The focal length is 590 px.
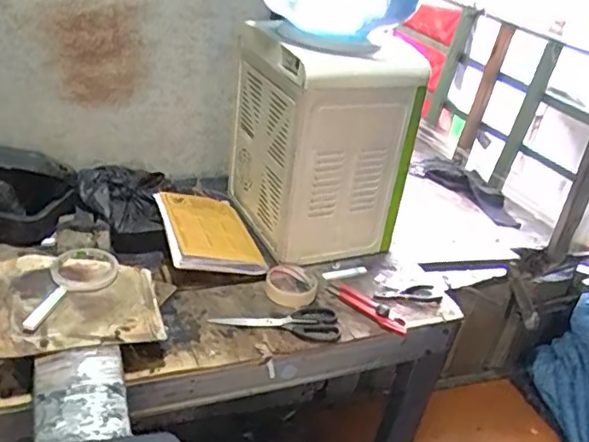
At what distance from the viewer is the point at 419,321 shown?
90.6 centimetres

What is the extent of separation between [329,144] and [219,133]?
45.2 centimetres

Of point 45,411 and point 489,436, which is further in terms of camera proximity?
point 489,436

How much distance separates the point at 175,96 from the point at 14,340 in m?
0.667

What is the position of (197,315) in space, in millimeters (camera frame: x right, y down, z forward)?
(-142, 138, 871)

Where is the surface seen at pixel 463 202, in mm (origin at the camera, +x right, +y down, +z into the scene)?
(522, -57, 1833)

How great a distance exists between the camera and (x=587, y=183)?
173.7 cm

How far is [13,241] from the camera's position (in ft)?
3.079

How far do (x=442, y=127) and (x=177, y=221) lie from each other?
135.1cm

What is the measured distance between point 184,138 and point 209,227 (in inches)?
14.00

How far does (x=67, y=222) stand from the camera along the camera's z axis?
3.170ft

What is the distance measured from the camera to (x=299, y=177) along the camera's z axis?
90.3 centimetres

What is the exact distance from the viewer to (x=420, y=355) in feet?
3.052

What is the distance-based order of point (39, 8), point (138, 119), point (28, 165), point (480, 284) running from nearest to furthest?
1. point (28, 165)
2. point (39, 8)
3. point (138, 119)
4. point (480, 284)

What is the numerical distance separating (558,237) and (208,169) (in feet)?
3.726

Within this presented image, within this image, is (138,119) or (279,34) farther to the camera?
(138,119)

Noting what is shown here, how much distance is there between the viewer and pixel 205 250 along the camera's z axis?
905mm

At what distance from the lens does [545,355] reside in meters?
1.830

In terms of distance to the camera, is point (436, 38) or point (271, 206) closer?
point (271, 206)

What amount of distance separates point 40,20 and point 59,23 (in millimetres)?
31

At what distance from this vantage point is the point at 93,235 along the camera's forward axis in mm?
924

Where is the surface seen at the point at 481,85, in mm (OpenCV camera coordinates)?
(536, -387, 1700)

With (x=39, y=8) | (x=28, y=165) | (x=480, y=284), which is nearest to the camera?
(x=28, y=165)
